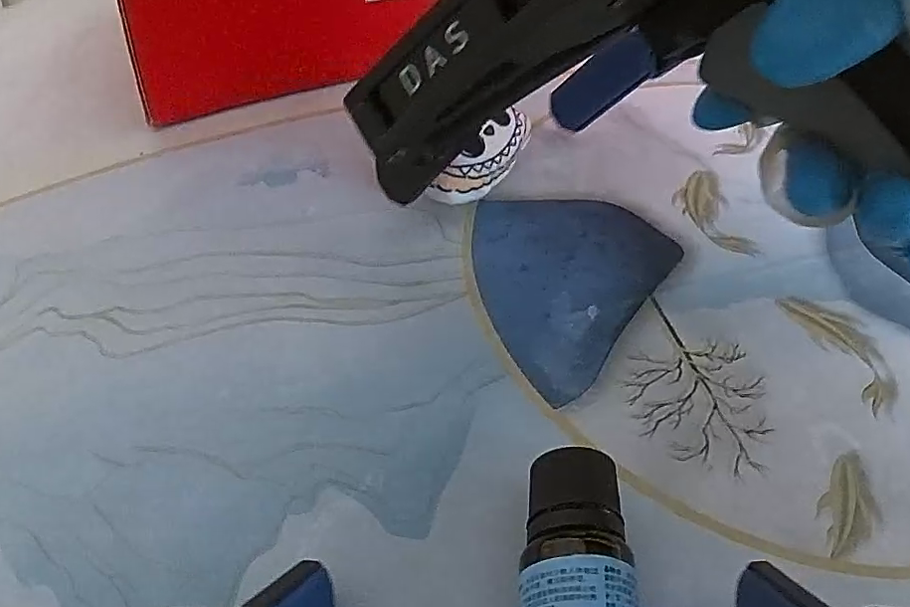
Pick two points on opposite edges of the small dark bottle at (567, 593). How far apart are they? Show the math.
True span ≈ 2.3 cm
Edge pixels: (520, 593), (637, 593)
Span in the image = 637 - 520 = 117 px
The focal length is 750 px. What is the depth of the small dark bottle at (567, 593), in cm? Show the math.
Distance = focal length · true span / span in the image = 750 · 2.3 / 117 = 14.7 cm
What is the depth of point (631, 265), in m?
0.23
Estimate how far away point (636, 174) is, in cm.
26.6
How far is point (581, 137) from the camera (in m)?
0.28
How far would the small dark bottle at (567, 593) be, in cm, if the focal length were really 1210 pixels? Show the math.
Distance = focal length · true span / span in the image = 1210 · 2.3 / 117 = 23.8 cm
